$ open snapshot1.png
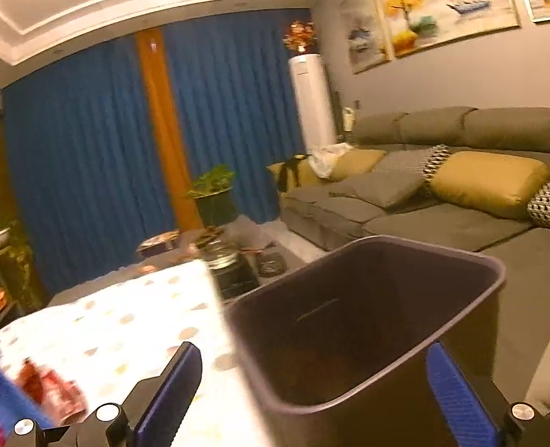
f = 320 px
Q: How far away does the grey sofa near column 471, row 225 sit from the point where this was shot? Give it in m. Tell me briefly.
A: I'd say 1.20 metres.
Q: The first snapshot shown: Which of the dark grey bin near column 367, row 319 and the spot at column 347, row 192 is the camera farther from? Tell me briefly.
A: The spot at column 347, row 192 sits farther back.
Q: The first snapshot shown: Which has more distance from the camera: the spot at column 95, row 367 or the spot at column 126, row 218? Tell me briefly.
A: Farther: the spot at column 126, row 218
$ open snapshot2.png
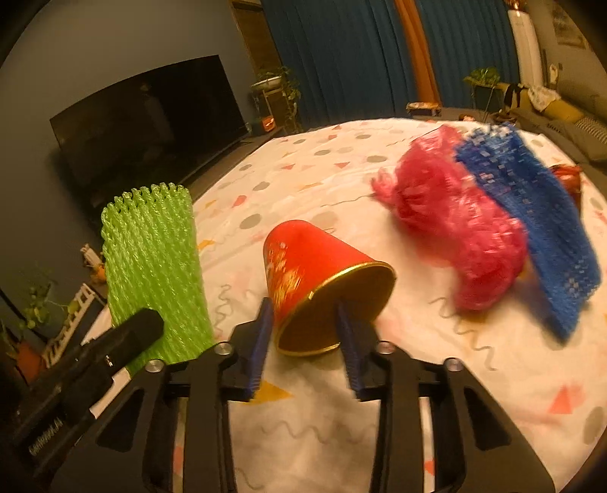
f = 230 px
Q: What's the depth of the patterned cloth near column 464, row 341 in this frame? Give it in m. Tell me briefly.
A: The camera is 0.12 metres from the patterned cloth near column 464, row 341.
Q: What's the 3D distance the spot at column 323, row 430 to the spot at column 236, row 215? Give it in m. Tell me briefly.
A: I'd say 0.28 metres.
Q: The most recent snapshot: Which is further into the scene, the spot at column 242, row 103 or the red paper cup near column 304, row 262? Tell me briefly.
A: The spot at column 242, row 103 sits farther back.
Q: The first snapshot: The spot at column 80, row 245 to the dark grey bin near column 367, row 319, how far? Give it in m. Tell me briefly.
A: 3.32 metres
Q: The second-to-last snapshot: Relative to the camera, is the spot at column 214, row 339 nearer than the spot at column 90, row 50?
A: yes
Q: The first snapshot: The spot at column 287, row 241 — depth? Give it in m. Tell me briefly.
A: 2.74 metres.
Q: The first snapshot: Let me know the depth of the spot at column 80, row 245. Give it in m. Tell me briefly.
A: Estimated at 2.93 metres.
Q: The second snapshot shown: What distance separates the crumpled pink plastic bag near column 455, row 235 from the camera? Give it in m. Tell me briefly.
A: Close to 0.15 metres.
